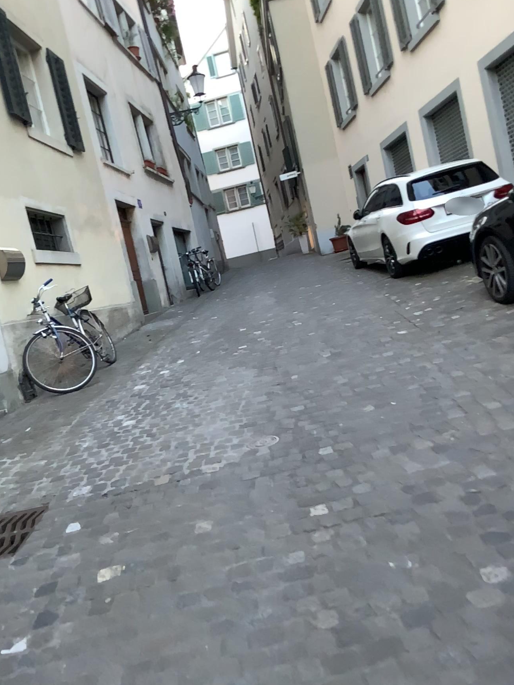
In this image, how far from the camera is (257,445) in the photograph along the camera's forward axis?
358cm

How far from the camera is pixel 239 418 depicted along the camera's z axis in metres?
4.09

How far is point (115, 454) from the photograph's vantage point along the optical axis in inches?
154

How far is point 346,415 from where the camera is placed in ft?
12.2

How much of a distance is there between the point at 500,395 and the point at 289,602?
1.92m

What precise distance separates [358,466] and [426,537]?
734mm

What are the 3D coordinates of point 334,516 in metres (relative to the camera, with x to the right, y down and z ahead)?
(0.32, 0.72, 2.61)

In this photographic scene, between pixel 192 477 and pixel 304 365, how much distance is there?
190 cm

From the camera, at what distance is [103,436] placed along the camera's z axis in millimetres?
4304

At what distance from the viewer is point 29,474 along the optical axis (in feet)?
12.7

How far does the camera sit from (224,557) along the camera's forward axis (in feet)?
8.16

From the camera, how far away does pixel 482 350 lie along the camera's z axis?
14.3 feet

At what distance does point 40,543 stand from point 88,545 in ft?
0.96

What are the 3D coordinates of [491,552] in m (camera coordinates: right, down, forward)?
(0.79, 0.71, 2.13)

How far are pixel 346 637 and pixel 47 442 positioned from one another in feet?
10.0

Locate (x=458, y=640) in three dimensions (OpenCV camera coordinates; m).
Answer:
(0.57, 0.84, 1.78)

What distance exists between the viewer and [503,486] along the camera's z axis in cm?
252

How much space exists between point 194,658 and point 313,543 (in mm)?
663
